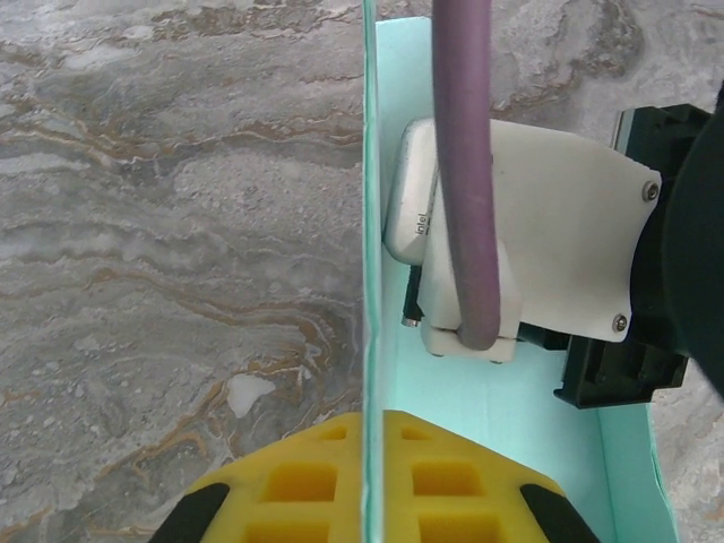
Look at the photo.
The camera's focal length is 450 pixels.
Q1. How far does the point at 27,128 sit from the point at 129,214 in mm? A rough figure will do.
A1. 77 millimetres

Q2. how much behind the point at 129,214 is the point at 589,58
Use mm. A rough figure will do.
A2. By about 123 millimetres.

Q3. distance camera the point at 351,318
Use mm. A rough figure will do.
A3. Around 232 millimetres.

